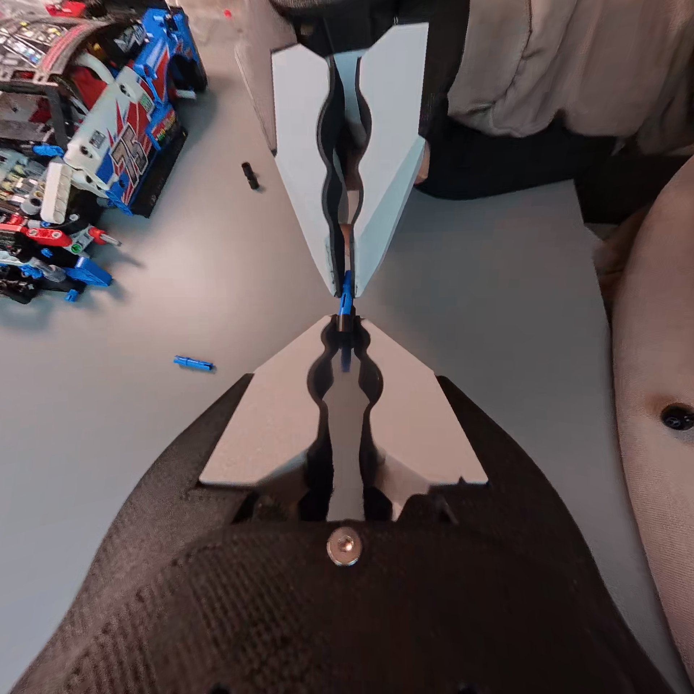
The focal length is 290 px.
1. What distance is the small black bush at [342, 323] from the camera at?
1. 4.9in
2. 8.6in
1
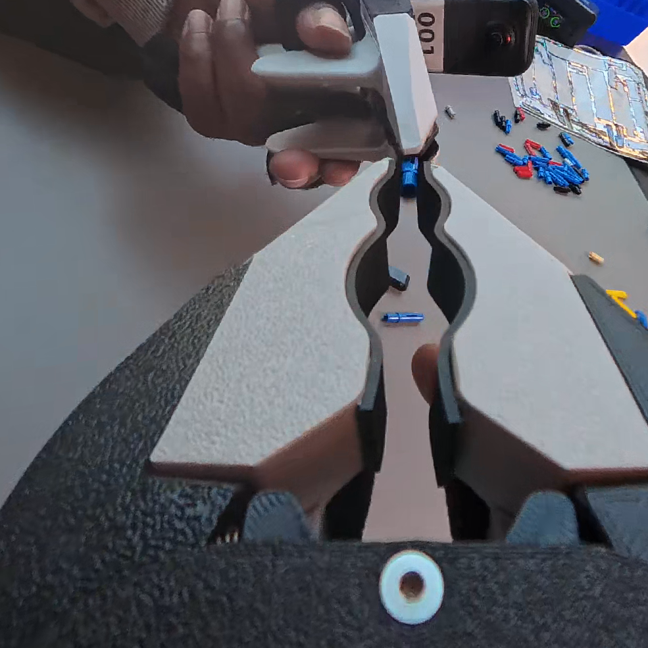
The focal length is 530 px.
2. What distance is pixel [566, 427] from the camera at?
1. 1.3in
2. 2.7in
2
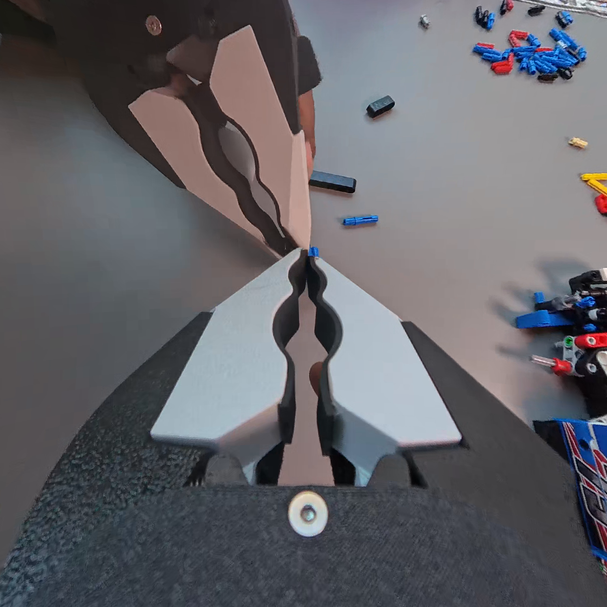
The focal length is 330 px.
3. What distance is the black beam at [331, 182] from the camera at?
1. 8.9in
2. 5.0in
1
